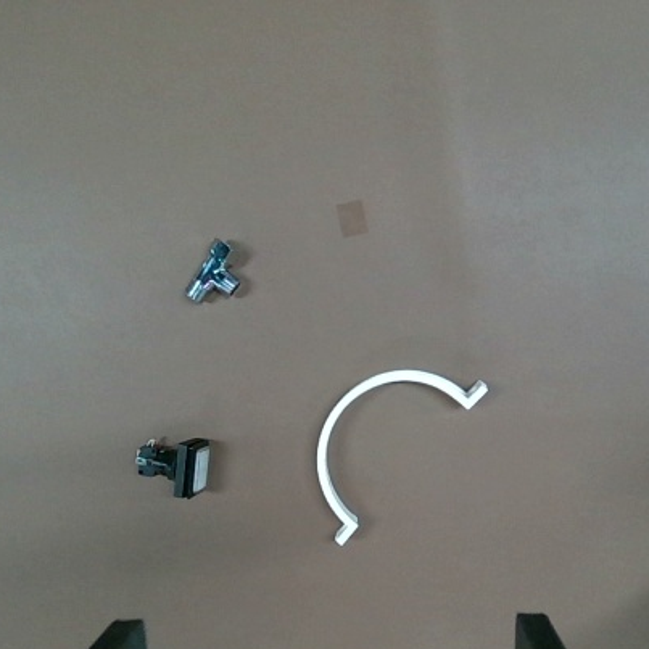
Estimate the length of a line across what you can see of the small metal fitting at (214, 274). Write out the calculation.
Physical size ≈ 3.5 cm
Edges: (202, 267), (236, 288)
Size in pixels = sqrt((236 - 202)^2 + (288 - 267)^2) = 40 px
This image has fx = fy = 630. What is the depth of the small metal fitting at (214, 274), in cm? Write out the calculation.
Depth = focal length * physical size / size in pixels = 630 * 3.5 / 40 = 55.1 cm
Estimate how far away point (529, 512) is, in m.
0.593
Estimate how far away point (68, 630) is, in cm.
60.4
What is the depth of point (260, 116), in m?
0.548
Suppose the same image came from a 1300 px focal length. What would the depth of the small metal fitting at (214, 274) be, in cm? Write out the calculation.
Depth = focal length * physical size / size in pixels = 1300 * 3.5 / 40 = 113.8 cm
